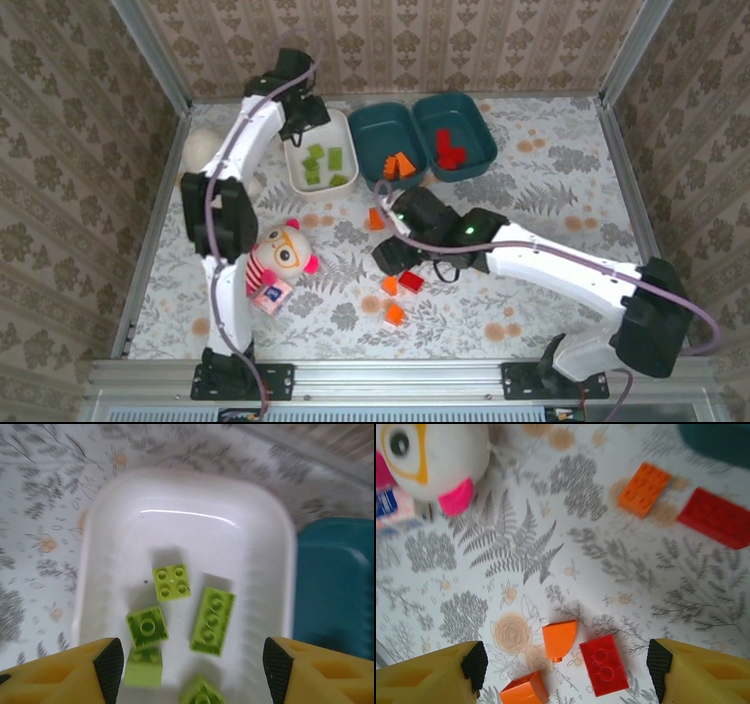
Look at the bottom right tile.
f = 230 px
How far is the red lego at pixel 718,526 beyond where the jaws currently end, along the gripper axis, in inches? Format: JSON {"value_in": 5.2}
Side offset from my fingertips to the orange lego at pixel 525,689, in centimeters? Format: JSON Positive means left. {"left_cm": 3.6}
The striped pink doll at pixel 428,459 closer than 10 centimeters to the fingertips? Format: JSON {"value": false}
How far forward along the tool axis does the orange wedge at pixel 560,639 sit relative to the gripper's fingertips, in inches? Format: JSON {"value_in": 3.4}
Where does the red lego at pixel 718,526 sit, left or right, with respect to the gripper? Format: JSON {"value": "right"}
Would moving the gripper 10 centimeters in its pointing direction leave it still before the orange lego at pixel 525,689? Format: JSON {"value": false}
